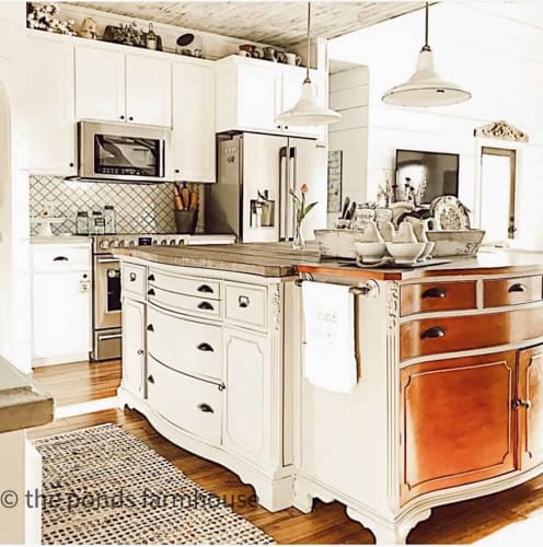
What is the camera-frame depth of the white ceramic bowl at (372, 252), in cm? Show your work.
Edge pixels: (355, 251), (386, 251)
Real size parallel to the image plane ≈ 11.0 cm
Apparent size = 386 - 355 = 31 px
Focal length ≈ 640 px
Distance = focal length × real size / apparent size = 640 × 11.0 / 31 = 227.1 cm
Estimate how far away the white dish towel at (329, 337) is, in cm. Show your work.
Edge pixels: (329, 283), (331, 391)
Real size parallel to the image plane ≈ 38.7 cm
Apparent size = √((331 - 329)² + (391 - 283)²) = 108 px
Distance = focal length × real size / apparent size = 640 × 38.7 / 108 = 229.3 cm
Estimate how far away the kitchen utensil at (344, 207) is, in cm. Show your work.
Edge pixels: (348, 196), (342, 219)
Real size parallel to the image plane ≈ 10.6 cm
Apparent size = √((348 - 342)² + (219 - 196)²) = 24 px
Distance = focal length × real size / apparent size = 640 × 10.6 / 24 = 282.7 cm
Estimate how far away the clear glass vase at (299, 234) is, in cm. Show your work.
Edge pixels: (298, 222), (298, 249)
Real size parallel to the image plane ≈ 14.0 cm
Apparent size = 249 - 222 = 27 px
Distance = focal length × real size / apparent size = 640 × 14.0 / 27 = 331.9 cm
